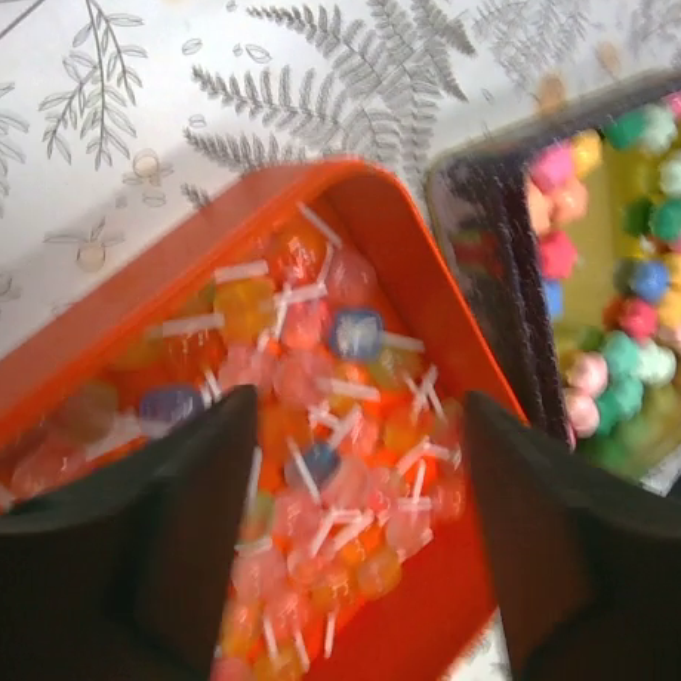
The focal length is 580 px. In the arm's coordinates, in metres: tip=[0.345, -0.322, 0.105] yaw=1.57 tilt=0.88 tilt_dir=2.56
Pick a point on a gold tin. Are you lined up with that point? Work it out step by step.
Gold tin: at (475, 181)
Where the gripper would land if lowered vertically: (252, 351)
Gap right in the image: about 0.078 m
Gap up in the image: about 0.061 m
Image right, in the arm's axes = (cos(yaw), sin(yaw)) = (cos(1.57), sin(1.57)) = (0.001, 1.000)
Image up, in the arm's axes = (-sin(yaw), cos(yaw)) = (-1.000, 0.001)
Move = gap right * image right + gap up * image up = 0.078 * (0.001, 1.000) + 0.061 * (-1.000, 0.001) = (-0.061, 0.078) m
Goal = tip + move = (0.345, -0.322) + (-0.061, 0.078) = (0.284, -0.244) m
Length of the move = sqrt((-0.061)^2 + 0.078^2) = 0.099 m
Lined up (within 0.02 m)? 0.099 >= 0.02, so no
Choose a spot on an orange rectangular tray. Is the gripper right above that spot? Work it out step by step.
Orange rectangular tray: at (407, 635)
Where the gripper would land if lowered vertically: (252, 351)
Gap right in the image: about 0.057 m
Gap up in the image: about -0.126 m
Image right, in the arm's axes = (cos(yaw), sin(yaw)) = (cos(1.57), sin(1.57)) = (0.001, 1.000)
Image up, in the arm's axes = (-sin(yaw), cos(yaw)) = (-1.000, 0.001)
Move = gap right * image right + gap up * image up = 0.057 * (0.001, 1.000) + (-0.126) * (-1.000, 0.001) = (0.126, 0.057) m
Goal = tip + move = (0.345, -0.322) + (0.126, 0.057) = (0.471, -0.265) m
Length of the move = sqrt(0.126^2 + 0.057^2) = 0.138 m
Lined up (within 0.02 m)? 0.138 >= 0.02, so no
